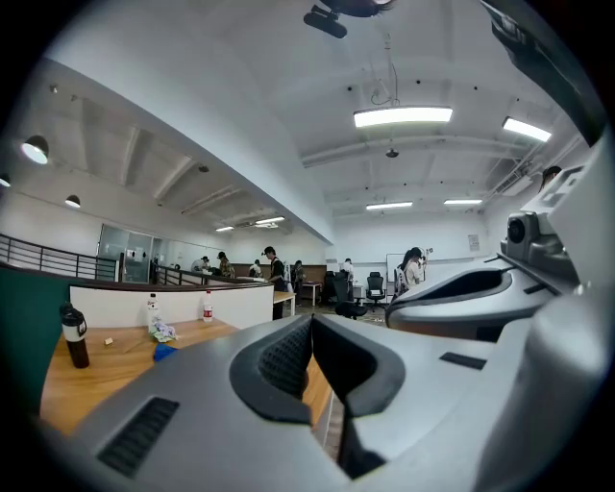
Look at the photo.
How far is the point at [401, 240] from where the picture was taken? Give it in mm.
4165 mm
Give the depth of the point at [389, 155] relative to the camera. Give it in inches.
67.4 in
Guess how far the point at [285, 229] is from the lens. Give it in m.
5.352 m
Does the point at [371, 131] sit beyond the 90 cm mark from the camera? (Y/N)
Y
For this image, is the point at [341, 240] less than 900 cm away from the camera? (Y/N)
Y
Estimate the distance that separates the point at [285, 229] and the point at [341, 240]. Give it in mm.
2083 mm
